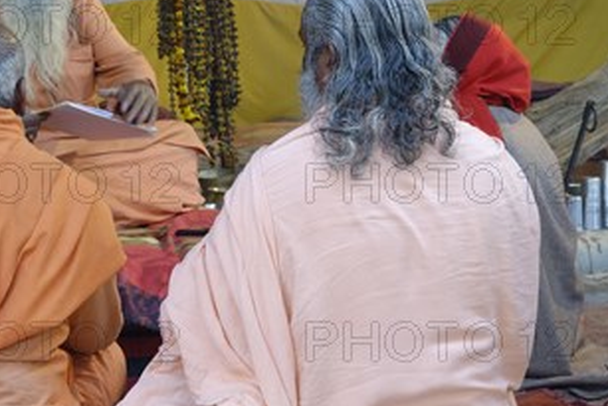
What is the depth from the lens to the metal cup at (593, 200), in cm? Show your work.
Edge pixels: (592, 176), (592, 230)
Actual size across the view: about 26.2 cm
Size in the image = 230 - 176 = 54 px
Focal length: about 1410 px
Depth = focal length * actual size / size in the image = 1410 * 26.2 / 54 = 684.1 cm
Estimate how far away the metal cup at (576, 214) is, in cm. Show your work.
Edge pixels: (576, 194), (577, 231)
Actual size across the view: about 17.6 cm
Size in the image = sqrt((577 - 576)^2 + (231 - 194)^2) = 37 px
Depth = focal length * actual size / size in the image = 1410 * 17.6 / 37 = 670.7 cm
